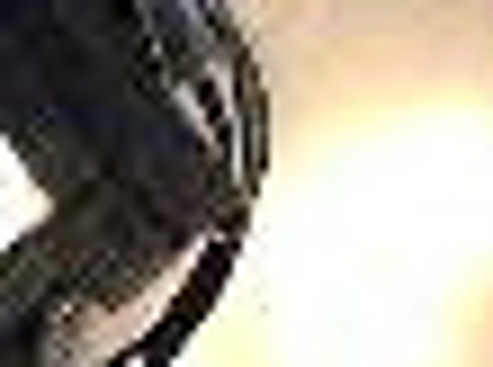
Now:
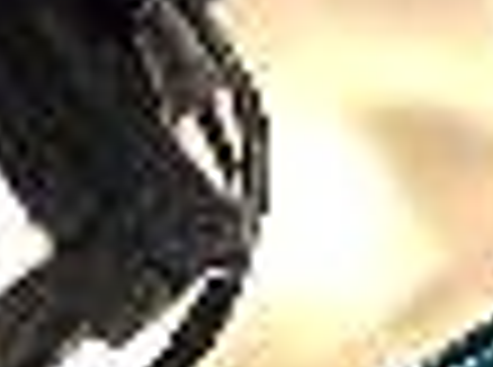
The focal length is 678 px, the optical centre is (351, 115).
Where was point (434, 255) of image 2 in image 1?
out of view
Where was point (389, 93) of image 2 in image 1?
out of view
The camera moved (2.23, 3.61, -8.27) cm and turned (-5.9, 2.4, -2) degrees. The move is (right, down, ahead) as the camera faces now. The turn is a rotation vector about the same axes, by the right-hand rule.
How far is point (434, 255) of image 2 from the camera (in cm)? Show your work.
In image 1: out of view, so can't triangulate
Depth ≈ 26.2 cm
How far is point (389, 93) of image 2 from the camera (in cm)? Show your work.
In image 1: out of view, so can't triangulate
Depth ≈ 23.3 cm
